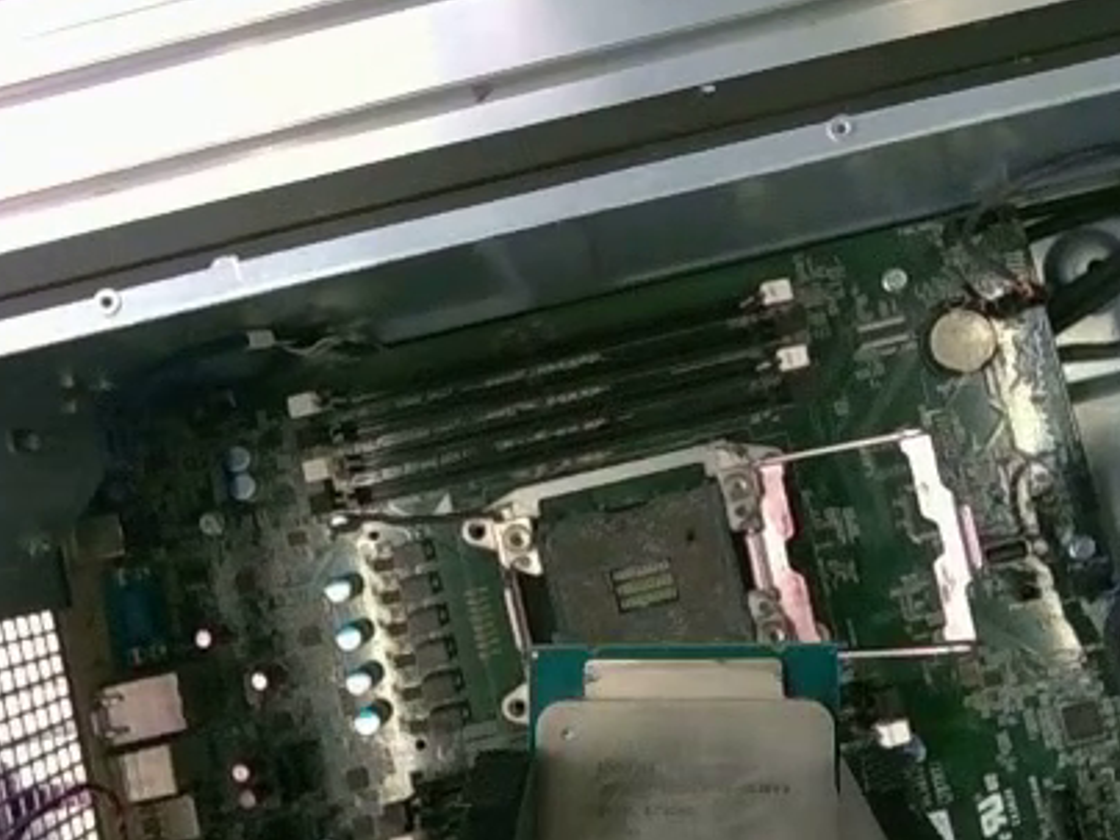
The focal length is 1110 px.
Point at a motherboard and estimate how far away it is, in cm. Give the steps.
Position in the image: (813, 444)
Opposite edges: (98, 721), (1103, 546)
Size in pixels = √((1103 − 98)² + (721 − 546)²) = 1020 px
Physical size ≈ 30.4 cm
Distance from the camera = focal length × physical size ÷ size in pixels = 1110 × 30.4 ÷ 1020 = 33.1 cm
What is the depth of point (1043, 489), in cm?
34.2
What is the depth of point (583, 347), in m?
0.347
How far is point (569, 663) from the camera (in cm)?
16.0
